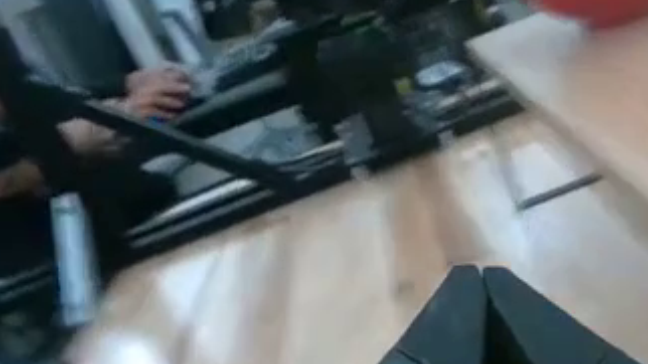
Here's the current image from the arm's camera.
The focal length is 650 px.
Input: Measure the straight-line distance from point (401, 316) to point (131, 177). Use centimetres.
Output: Approx. 50.0 centimetres
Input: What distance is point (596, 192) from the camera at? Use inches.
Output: Approx. 20.0 inches
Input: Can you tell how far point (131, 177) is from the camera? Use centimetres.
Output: Approx. 86.0 centimetres
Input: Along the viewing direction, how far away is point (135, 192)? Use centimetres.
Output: Approx. 86.5 centimetres
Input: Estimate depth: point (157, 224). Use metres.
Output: Approx. 0.857 metres
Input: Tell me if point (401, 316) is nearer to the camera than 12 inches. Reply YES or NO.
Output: NO
